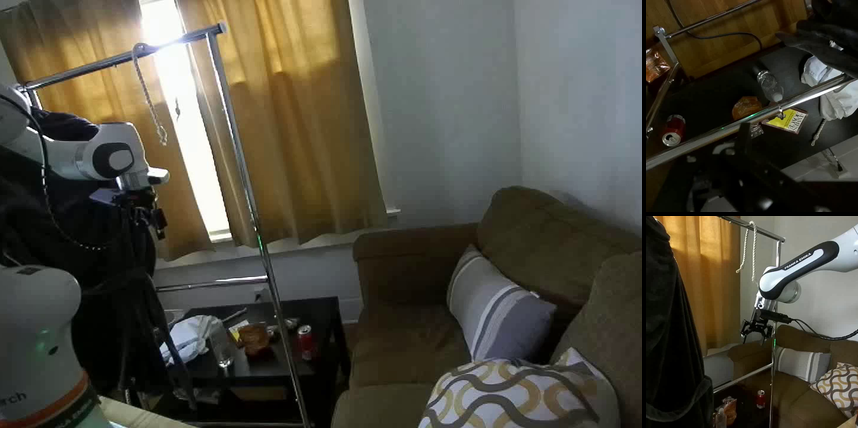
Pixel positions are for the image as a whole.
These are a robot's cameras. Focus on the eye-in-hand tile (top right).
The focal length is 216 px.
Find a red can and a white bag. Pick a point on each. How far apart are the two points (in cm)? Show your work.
Red can: pixel (674, 129), depth ≈ 70.0 cm
White bag: pixel (842, 100), depth ≈ 85.4 cm
Offset across the image ≈ 60.6 cm
Depth offset = 85.4 − 70.0 = 15.4 cm
Straight-line distance = √(offset across the image² + depth offset²) = √(60.6² + 15.4²) = 62.5 cm
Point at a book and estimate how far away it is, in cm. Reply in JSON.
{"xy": [788, 119], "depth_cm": 90.3}
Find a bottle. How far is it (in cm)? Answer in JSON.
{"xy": [770, 85], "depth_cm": 71.5}
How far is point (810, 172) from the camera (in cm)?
147.6
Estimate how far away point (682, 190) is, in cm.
8.6
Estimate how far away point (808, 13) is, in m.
1.10
